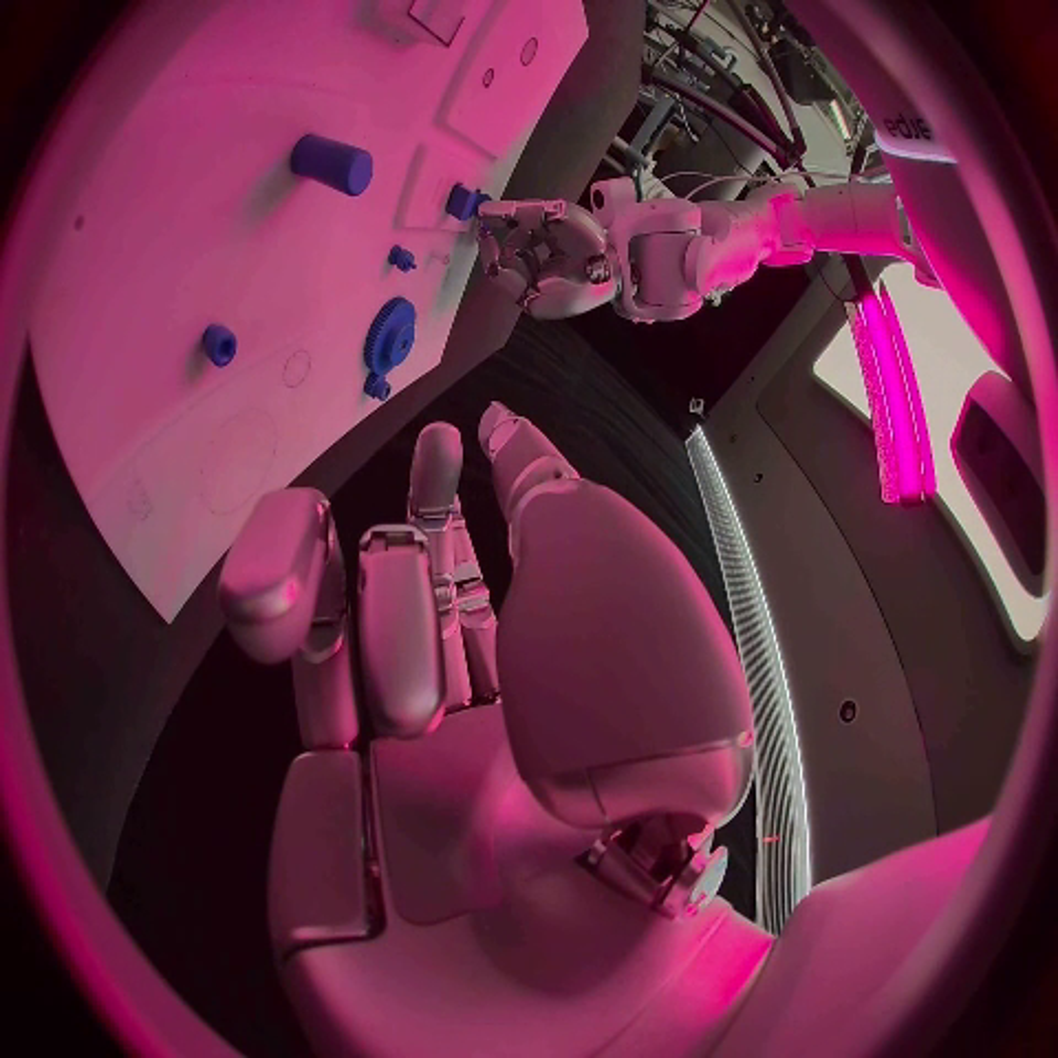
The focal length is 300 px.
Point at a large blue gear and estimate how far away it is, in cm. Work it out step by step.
Location: (391, 336)
Endpoints: (363, 391), (408, 303)
Size in the image = √((408 − 363)² + (391 − 303)²) = 99 px
Physical size ≈ 7.8 cm
Depth = focal length × physical size ÷ size in the image = 300 × 7.8 ÷ 99 = 23.6 cm
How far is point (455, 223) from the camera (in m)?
0.209
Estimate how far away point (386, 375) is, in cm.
27.9
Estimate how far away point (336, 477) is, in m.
0.302
